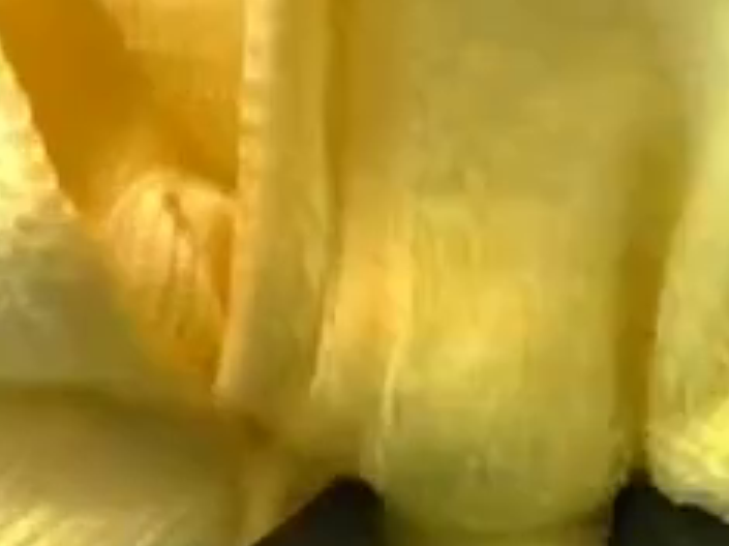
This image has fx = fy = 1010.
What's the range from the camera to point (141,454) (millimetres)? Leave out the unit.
88
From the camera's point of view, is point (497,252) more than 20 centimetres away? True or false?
False
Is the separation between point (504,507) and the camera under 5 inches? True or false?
True
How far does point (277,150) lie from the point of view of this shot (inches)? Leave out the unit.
3.4
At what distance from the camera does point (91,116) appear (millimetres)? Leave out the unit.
95
